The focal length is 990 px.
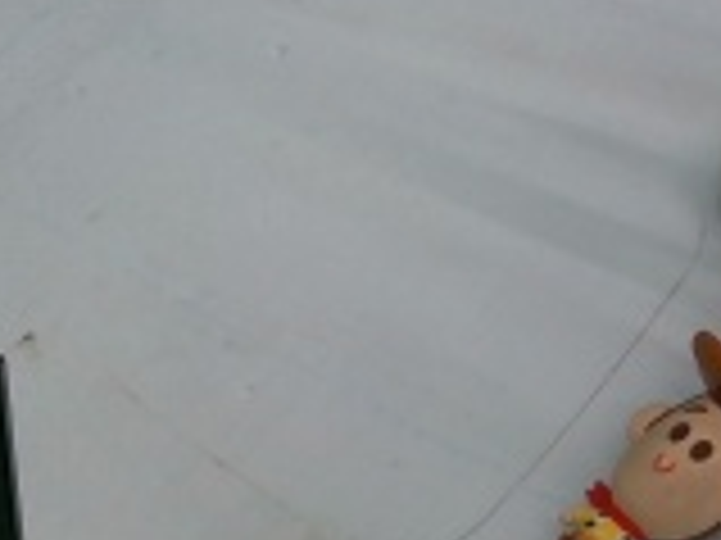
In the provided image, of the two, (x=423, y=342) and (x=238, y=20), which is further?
(x=238, y=20)

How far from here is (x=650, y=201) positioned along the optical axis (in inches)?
11.50

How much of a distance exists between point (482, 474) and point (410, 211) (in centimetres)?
10.0

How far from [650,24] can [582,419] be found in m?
0.16

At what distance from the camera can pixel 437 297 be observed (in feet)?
0.94

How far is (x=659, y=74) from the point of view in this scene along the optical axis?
12.98 inches

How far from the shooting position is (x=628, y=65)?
1.106 ft

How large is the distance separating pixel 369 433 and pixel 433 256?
0.06 m

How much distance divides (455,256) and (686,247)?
0.06 m

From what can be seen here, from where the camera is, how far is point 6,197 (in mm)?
377

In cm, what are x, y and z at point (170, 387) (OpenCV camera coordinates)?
(-5.6, 3.5, 28.6)

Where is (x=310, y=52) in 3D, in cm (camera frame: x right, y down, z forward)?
(-2.0, -8.3, 39.0)

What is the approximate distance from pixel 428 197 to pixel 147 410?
4.32 inches

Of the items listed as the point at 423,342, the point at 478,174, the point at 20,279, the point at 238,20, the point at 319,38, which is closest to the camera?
the point at 423,342

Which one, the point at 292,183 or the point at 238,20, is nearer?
the point at 292,183

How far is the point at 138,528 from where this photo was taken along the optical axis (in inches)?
9.94

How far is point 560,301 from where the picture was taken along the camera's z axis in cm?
27.4

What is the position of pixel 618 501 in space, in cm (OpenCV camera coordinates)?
(5.5, 5.0, 21.3)

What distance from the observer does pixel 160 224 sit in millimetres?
340

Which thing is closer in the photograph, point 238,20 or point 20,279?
point 20,279

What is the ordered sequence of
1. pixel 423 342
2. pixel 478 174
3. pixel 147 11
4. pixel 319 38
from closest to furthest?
pixel 423 342
pixel 478 174
pixel 319 38
pixel 147 11

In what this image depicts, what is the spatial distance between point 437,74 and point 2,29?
238 millimetres

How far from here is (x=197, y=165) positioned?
35.8 centimetres
